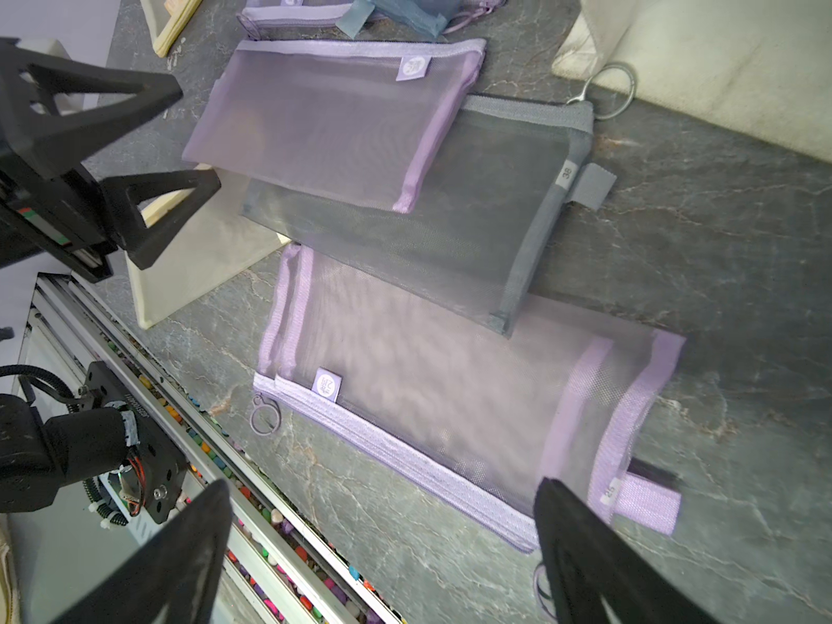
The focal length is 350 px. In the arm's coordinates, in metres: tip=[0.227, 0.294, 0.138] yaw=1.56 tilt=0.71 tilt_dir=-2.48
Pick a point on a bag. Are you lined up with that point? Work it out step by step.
Bag: at (481, 412)
Spot straight below the gripper: (484, 411)
Gap right in the picture ≈ -0.002 m
Gap up in the picture ≈ -0.001 m
Picture right, in the arm's axes = (cos(yaw), sin(yaw)) = (cos(1.56), sin(1.56)) = (0.011, 1.000)
Picture up, in the arm's axes = (-sin(yaw), cos(yaw)) = (-1.000, 0.011)
Move = gap right × picture right + gap up × picture up = -0.002 × (0.011, 1.000) + (-0.001) × (-1.000, 0.011) = (0.001, -0.002) m
New position = tip + move = (0.227, 0.294) + (0.001, -0.002) = (0.228, 0.292) m
Distance to move = √(0.001² + (-0.002)²) = 0.002 m
Lined up (within 0.02 m)? 0.002 < 0.02, so yes
